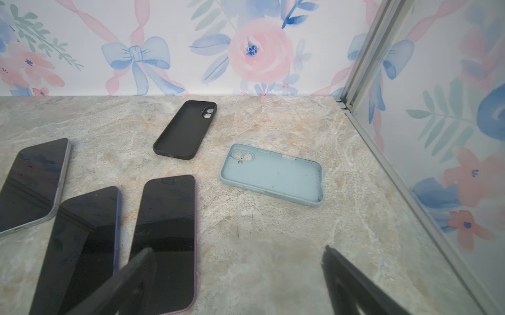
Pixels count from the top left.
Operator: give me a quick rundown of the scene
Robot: Three phones lie screen-up on the left of a beige marbled surface, with a black case and a light blue case further back. Behind and to the right are panels printed with pastel flowers and bows. Two dark, blurry gripper fingers show at the bottom edge.
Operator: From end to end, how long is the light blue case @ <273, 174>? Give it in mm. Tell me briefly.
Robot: A ruler laid along the light blue case @ <273, 174> would read about 151 millimeters.
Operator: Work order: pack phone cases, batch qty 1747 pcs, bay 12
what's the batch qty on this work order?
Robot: The batch quantity is 1747 pcs.
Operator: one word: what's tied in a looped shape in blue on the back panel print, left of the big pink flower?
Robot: bow
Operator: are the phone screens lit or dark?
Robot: dark
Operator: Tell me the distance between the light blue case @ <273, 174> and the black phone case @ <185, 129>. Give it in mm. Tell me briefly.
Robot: From the light blue case @ <273, 174> to the black phone case @ <185, 129> it is 180 millimeters.
